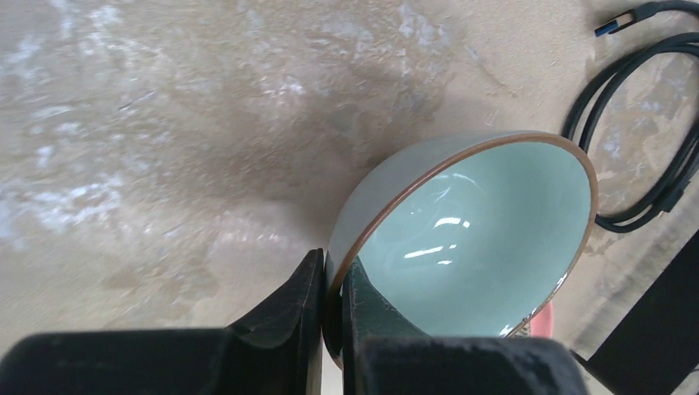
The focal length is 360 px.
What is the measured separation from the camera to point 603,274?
0.29 m

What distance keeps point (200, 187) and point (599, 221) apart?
25.4 centimetres

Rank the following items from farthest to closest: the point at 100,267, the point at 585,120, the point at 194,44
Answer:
1. the point at 585,120
2. the point at 100,267
3. the point at 194,44

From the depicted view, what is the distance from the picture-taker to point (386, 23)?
0.15 metres

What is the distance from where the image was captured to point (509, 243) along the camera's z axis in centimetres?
17.2

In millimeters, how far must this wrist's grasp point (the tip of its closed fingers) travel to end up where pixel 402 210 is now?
40

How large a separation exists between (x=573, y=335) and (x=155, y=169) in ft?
1.13

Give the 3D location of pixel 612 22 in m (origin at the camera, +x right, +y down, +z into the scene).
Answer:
(0.133, -0.091, 0.181)

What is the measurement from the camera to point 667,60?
219mm

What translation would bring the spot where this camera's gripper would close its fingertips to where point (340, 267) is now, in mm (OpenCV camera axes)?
(3, -4, -43)

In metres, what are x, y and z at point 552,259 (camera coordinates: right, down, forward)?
(0.092, 0.028, 0.163)

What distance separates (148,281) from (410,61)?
159 millimetres

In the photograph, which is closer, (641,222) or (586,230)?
(586,230)

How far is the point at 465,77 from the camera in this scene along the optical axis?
17.8cm

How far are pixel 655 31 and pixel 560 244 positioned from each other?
0.497 ft

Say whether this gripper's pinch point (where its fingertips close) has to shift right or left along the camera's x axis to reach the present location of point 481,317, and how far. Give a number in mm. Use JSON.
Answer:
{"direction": "right", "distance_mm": 70}

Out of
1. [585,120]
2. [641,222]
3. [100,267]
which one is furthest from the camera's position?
[641,222]

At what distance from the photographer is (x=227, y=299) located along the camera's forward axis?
18.2 centimetres

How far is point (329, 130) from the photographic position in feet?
0.54

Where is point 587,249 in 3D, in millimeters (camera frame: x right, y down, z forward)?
(177, 38, 267)

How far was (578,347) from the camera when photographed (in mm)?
320

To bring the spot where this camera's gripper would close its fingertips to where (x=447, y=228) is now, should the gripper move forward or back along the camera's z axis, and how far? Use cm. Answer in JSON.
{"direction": "forward", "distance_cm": 2.8}

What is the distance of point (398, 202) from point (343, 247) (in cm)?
2.3

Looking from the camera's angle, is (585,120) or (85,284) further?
(585,120)

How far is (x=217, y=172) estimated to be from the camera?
15.6cm

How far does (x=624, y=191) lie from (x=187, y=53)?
289 mm

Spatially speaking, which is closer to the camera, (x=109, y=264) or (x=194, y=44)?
(x=194, y=44)
